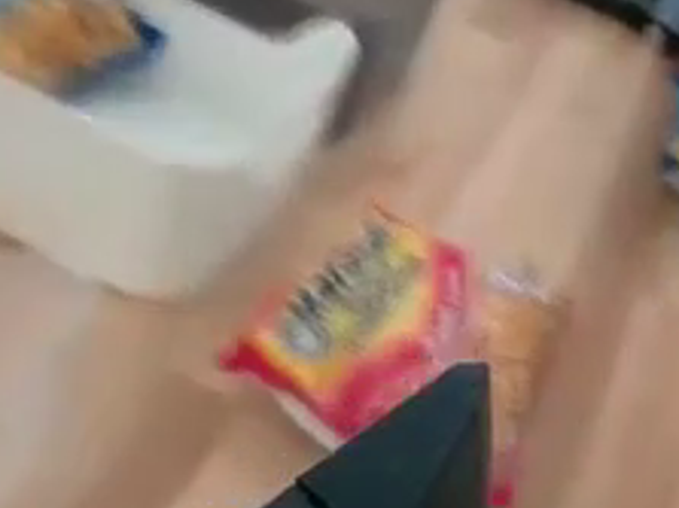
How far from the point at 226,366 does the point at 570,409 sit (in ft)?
0.493

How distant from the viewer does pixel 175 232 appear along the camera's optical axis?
39.1cm

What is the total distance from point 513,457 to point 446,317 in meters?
0.067

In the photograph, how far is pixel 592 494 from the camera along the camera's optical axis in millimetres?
392

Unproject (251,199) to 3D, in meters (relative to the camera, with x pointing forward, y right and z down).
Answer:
(0.417, -0.034, -0.022)

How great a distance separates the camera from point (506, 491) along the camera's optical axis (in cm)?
35.8

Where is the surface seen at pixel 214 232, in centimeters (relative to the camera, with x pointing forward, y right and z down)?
(40.7, -4.7, -0.9)

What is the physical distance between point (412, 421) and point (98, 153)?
306mm

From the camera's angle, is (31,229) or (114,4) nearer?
(31,229)

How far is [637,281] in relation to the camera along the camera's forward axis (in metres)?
0.500

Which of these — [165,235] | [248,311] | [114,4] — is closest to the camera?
[165,235]

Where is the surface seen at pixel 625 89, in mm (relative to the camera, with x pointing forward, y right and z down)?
(655, 197, -114)

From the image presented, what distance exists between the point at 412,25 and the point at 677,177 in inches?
6.87

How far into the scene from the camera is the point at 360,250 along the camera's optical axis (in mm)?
424

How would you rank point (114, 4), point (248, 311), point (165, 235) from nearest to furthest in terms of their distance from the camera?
point (165, 235)
point (248, 311)
point (114, 4)

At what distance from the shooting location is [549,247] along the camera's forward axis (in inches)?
19.92

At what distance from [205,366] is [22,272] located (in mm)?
82

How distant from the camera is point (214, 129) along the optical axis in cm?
51.0

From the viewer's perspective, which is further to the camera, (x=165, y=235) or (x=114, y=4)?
(x=114, y=4)

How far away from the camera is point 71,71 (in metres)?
0.478

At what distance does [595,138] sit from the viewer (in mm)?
597

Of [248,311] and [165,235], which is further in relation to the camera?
[248,311]

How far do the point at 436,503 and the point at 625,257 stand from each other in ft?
1.522
